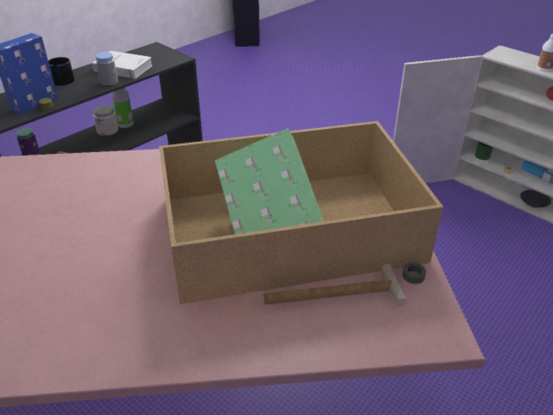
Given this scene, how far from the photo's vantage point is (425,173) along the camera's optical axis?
2910mm

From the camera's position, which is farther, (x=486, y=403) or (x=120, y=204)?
(x=486, y=403)

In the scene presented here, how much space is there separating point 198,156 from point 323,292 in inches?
20.03

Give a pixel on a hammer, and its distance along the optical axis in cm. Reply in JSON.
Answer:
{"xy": [344, 290], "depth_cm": 125.1}

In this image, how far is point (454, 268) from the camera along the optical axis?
8.028ft

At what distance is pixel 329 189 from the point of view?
158.6 centimetres

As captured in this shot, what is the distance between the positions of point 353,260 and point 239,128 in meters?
2.243

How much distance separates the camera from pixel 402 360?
112.8cm

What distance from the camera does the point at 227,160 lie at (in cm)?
139.5

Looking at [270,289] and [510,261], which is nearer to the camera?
[270,289]

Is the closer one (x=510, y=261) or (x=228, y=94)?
(x=510, y=261)

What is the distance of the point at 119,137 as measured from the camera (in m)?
2.287

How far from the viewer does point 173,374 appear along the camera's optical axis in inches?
43.30

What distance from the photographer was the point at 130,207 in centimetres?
152.6

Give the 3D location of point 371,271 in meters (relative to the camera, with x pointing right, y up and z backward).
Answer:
(0.223, -0.152, -1.325)

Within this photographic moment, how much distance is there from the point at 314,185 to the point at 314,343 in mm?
561

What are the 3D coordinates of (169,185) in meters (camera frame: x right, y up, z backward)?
(-0.288, 0.060, -1.519)

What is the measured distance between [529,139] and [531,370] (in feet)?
4.025
